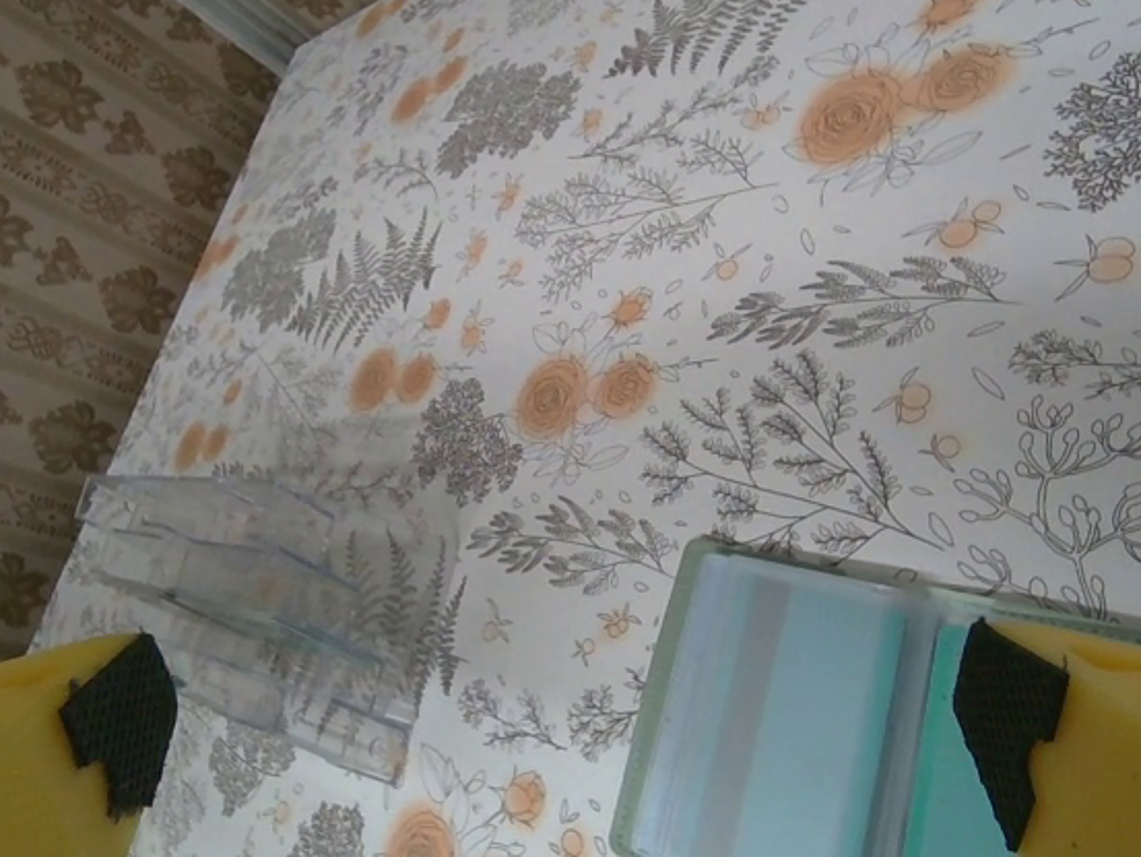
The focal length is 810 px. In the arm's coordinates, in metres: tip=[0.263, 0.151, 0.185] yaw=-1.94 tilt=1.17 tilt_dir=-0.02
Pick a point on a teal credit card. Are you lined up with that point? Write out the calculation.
Teal credit card: pixel (933, 785)
Where the gripper would land, going straight down: (993, 792)
Error right in the image ≈ -0.011 m
Error up in the image ≈ 0.002 m
Image right, in the arm's axes = (cos(yaw), sin(yaw)) = (cos(-1.94), sin(-1.94)) = (-0.361, -0.933)
Image up, in the arm's axes = (-sin(yaw), cos(yaw)) = (0.933, -0.361)
Move = error right × image right + error up × image up = -0.011 × (-0.361, -0.933) + 0.002 × (0.933, -0.361) = (0.006, 0.010) m
Target = tip + move = (0.263, 0.151) + (0.006, 0.010) = (0.269, 0.161) m
Distance to move = √(0.006² + 0.010²) = 0.012 m
Lined up (within 0.02 m)? 0.012 < 0.02, so yes
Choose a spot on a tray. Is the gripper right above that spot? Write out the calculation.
Tray: pixel (252, 620)
Where the gripper would land, going straight down: (993, 792)
Error right in the image ≈ -0.357 m
Error up in the image ≈ 0.115 m
Image right, in the arm's axes = (cos(yaw), sin(yaw)) = (cos(-1.94), sin(-1.94)) = (-0.361, -0.933)
Image up, in the arm's axes = (-sin(yaw), cos(yaw)) = (0.933, -0.361)
Move = error right × image right + error up × image up = -0.357 × (-0.361, -0.933) + 0.115 × (0.933, -0.361) = (0.236, 0.292) m
Target = tip + move = (0.263, 0.151) + (0.236, 0.292) = (0.499, 0.443) m
Distance to move = √(0.236² + 0.292²) = 0.375 m
Lined up (within 0.02 m)? 0.375 ≥ 0.02, so no
